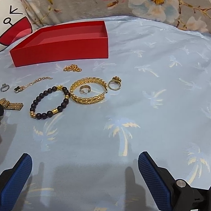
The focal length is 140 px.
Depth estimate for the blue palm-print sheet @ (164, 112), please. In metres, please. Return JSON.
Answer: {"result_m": 0.186}
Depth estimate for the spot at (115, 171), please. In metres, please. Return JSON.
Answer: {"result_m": 0.127}
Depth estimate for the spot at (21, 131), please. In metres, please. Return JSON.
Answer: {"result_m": 0.159}
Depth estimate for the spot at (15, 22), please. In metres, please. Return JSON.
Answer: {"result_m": 0.450}
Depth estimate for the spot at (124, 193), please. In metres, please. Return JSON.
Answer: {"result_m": 0.110}
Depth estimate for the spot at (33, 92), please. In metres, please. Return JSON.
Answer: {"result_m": 0.220}
